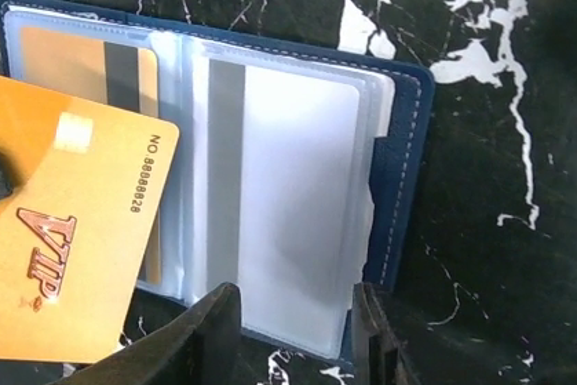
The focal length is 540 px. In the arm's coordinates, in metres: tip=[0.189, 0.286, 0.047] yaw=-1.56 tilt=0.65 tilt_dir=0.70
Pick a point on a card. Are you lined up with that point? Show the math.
Card: at (35, 273)
Where the gripper would land if lowered vertically: (329, 260)
Gap right in the image ~ -0.073 m
Gap up in the image ~ 0.001 m
Image right, in the arm's axes = (cos(yaw), sin(yaw)) = (cos(-1.56), sin(-1.56)) = (0.011, -1.000)
Image up, in the arm's axes = (-sin(yaw), cos(yaw)) = (1.000, 0.011)
Move = gap right * image right + gap up * image up = -0.073 * (0.011, -1.000) + 0.001 * (1.000, 0.011) = (0.000, 0.073) m
New position = tip + move = (0.189, 0.286) + (0.000, 0.073) = (0.189, 0.359) m
Length of the move = sqrt(0.000**2 + 0.073**2) = 0.073 m
Lined up (within 0.02 m)? 0.073 >= 0.02, so no
